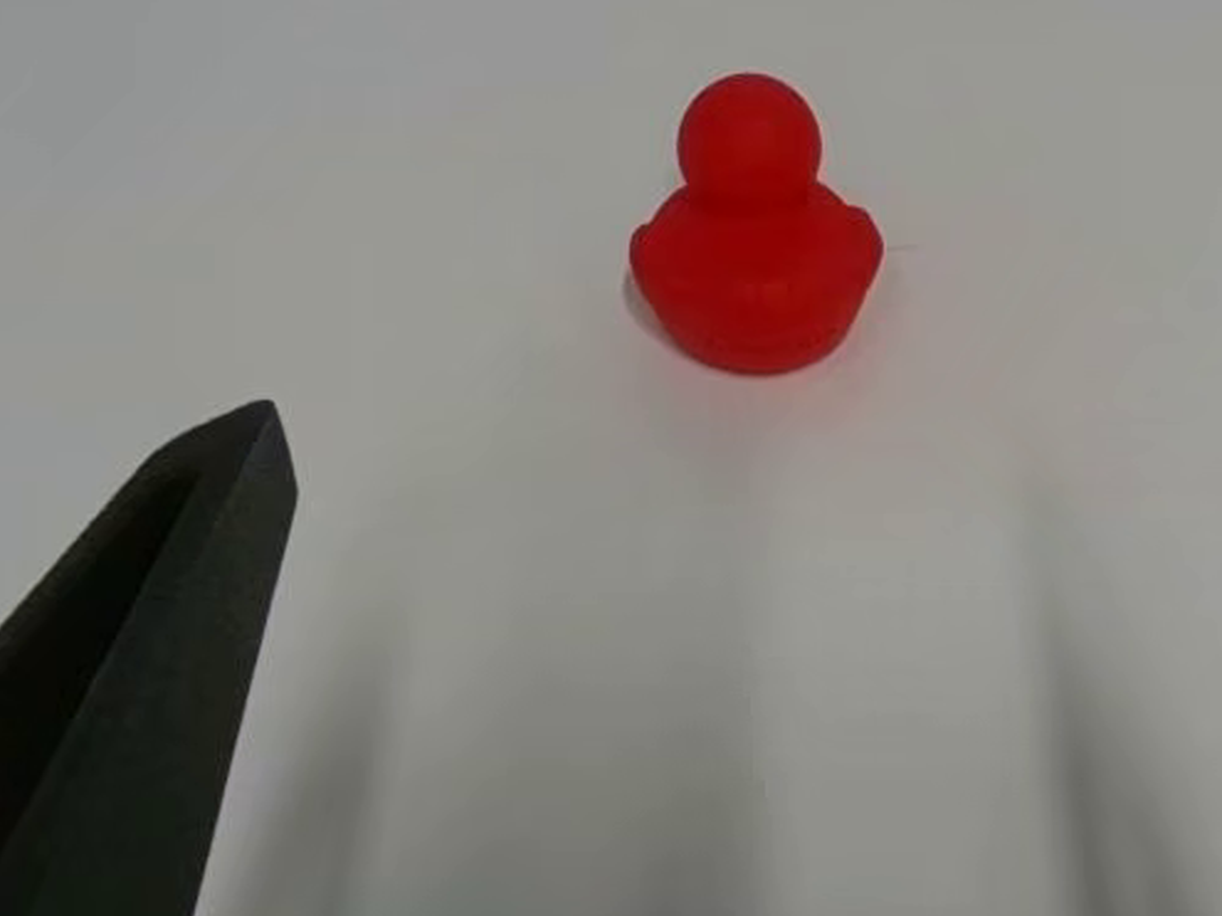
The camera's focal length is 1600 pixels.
In this image, the depth of the red toy duck @ column 751, row 250 is roughly 27.9 centimeters.
The red toy duck @ column 751, row 250 measures 3.8 centimeters across.
